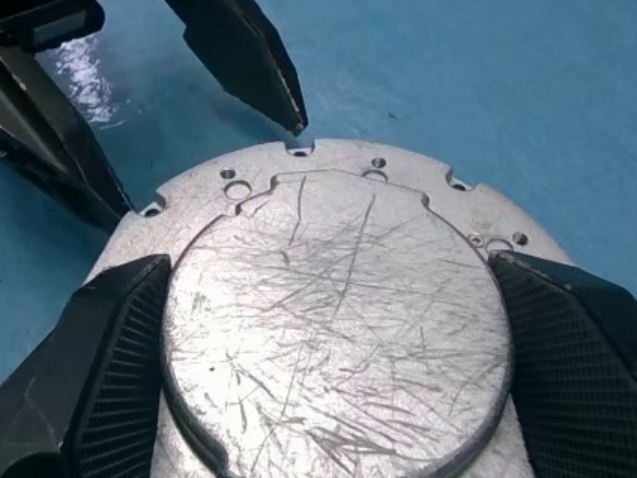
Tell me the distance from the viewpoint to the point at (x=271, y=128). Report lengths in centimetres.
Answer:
The depth is 19.8 centimetres.
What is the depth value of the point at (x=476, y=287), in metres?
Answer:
The point at (x=476, y=287) sits about 0.100 metres away.
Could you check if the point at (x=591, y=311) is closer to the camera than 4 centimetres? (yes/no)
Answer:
No
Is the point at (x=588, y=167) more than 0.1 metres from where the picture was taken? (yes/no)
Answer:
Yes
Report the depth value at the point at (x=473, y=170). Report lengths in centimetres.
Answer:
Estimated at 19.2 centimetres.
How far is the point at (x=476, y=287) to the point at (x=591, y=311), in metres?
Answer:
Best guess: 0.023 metres.
